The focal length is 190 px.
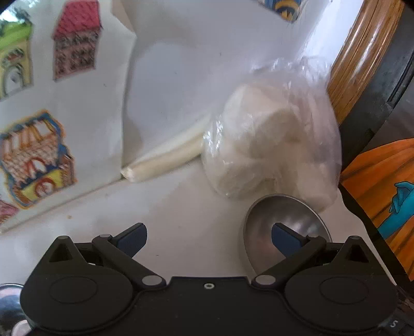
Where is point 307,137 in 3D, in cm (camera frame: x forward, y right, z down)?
(18.4, 10.4, -4.3)

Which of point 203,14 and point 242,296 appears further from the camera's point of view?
point 203,14

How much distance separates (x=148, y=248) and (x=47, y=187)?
0.428 feet

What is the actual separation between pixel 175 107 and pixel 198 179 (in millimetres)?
100

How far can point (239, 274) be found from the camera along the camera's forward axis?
199mm

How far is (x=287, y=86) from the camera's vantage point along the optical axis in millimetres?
172

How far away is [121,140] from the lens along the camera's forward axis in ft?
0.631

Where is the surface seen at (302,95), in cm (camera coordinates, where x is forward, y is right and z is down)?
(16.5, 9.5, -8.4)

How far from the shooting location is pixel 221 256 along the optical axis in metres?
0.207

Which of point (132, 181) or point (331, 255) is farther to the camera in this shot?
point (132, 181)

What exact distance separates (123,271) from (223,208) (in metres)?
0.194

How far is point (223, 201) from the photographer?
10.06 inches

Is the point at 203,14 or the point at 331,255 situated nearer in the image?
the point at 331,255

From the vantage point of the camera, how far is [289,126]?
18.0 centimetres

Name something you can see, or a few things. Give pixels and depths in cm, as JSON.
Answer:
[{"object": "bowl", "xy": [261, 231], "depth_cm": 20.5}]

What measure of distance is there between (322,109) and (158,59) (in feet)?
0.557

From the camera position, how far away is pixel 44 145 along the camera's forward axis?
12.7cm

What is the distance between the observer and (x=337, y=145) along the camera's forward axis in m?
0.176
